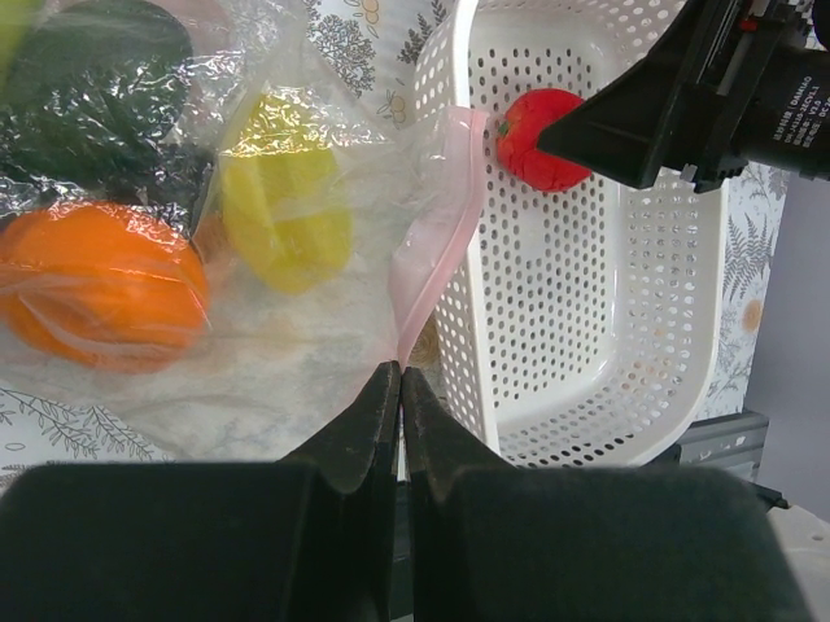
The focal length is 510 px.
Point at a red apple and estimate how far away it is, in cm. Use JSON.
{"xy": [538, 123], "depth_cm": 33.3}
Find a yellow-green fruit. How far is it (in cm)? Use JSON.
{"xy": [287, 209], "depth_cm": 25.1}
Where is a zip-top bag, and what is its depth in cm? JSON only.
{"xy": [261, 351], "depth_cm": 31.6}
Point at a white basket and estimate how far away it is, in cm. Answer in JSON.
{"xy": [584, 337], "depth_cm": 45.4}
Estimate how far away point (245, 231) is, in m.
0.249
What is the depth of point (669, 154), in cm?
27.4
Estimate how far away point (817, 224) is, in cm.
60.3
